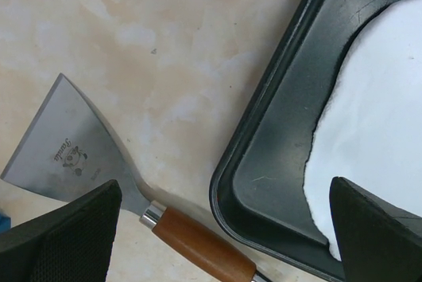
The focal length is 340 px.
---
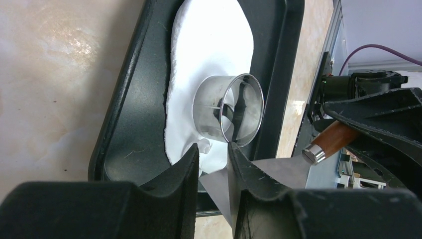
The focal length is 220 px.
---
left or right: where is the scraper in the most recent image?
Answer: Right
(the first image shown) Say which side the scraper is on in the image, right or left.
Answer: Left
